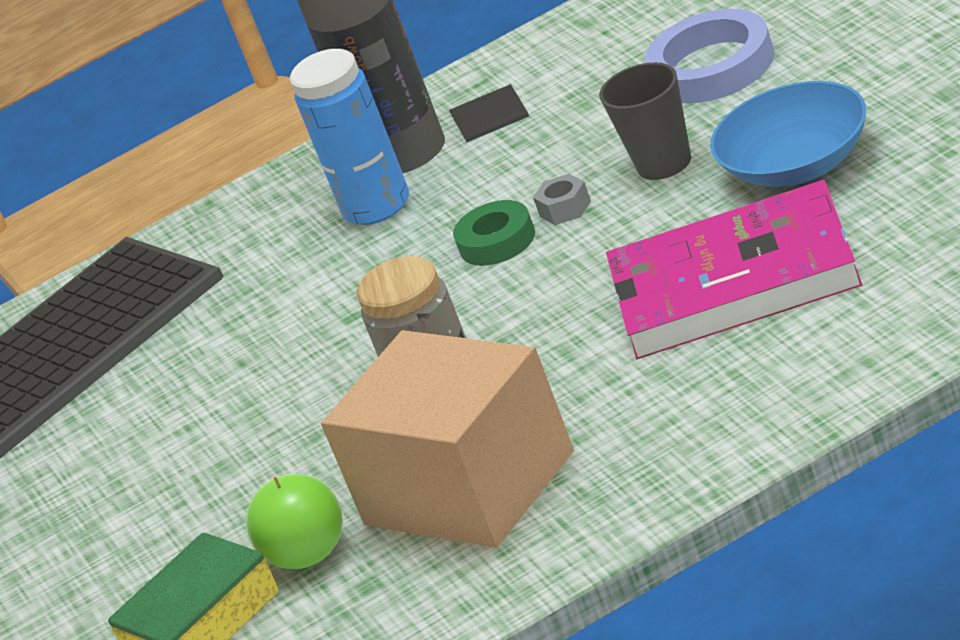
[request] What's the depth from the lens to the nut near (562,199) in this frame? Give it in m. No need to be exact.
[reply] 2.8 metres
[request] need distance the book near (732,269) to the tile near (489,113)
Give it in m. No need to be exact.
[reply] 0.4 metres
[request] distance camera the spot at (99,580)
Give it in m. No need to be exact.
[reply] 2.6 metres
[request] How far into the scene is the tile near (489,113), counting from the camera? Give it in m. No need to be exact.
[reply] 2.9 metres
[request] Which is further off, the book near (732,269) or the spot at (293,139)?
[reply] the spot at (293,139)
